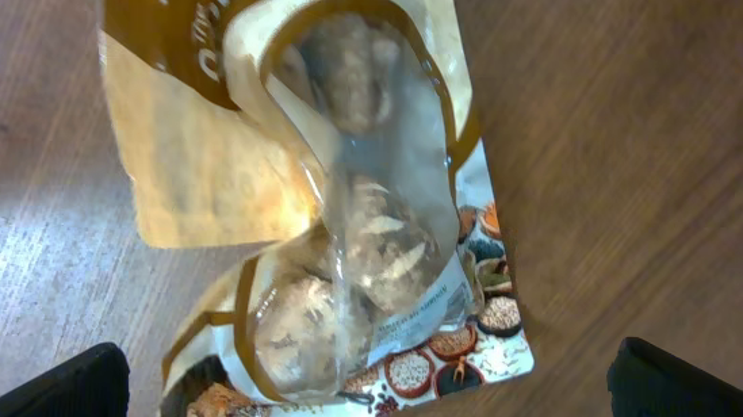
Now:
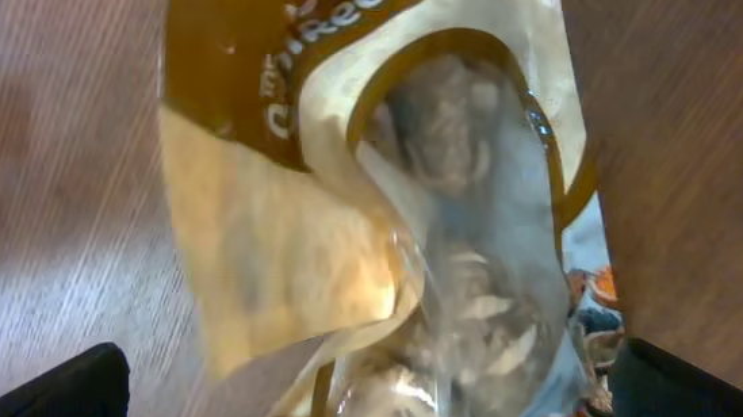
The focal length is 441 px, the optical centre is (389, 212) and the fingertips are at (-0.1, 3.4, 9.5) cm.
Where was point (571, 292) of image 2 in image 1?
[462, 223]
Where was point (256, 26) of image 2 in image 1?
out of view
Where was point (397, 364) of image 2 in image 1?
[310, 275]
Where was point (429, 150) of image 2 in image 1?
[337, 95]
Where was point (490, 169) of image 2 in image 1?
[392, 117]
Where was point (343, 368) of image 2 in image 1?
[263, 276]
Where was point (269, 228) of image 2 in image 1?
[198, 147]
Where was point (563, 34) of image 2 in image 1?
[451, 4]
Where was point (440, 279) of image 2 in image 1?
[344, 202]
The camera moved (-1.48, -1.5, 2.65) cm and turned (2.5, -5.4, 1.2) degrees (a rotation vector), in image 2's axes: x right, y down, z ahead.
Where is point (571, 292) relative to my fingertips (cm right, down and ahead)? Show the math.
Match in image 1: (462, 223)
Lens distortion: small
Corrected for the turn = (462, 223) rotated by (-2.5, 5.4, -1.2) degrees = (506, 241)
Disparity in x = 506 - 571 = -65 px
Pixels from centre = 506 - 389 = 117 px
Depth = (focal length * move right - pixels from centre * move ahead) / disparity = (441 * (-1.48) - 117 * 2.65) / (-65) = (-652.68 - 310.05) / (-65) = -962.73 / (-65) = 14.8 cm
Right of the camera = (x - centre x) * depth / focal length = (571 - 389) * 14.8 / 441 = 6.1 cm
Down from the camera = (y - centre y) * depth / focal length = (292 - 212) * 14.8 / 441 = 2.7 cm
Offset = (right, down, depth) - fingertips = (6.1, 2.7, 14.8) - (-0.1, 3.4, 9.5) = (6.2, -0.7, 5.3) cm
Between the fingers? no
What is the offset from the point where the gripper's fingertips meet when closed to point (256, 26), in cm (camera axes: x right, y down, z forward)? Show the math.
Match in image 1: out of view, so can't triangulate
Depth: about 9.9 cm
Right of the camera = (x - centre x) * depth / focal length = (256 - 389) * 9.9 / 441 = -3.0 cm
Down from the camera = (y - centre y) * depth / focal length = (26 - 212) * 9.9 / 441 = -4.2 cm
Offset = (right, down, depth) - fingertips = (-3.0, -4.2, 9.9) - (-0.1, 3.4, 9.5) = (-2.9, -7.6, 0.4) cm
Between the fingers? no
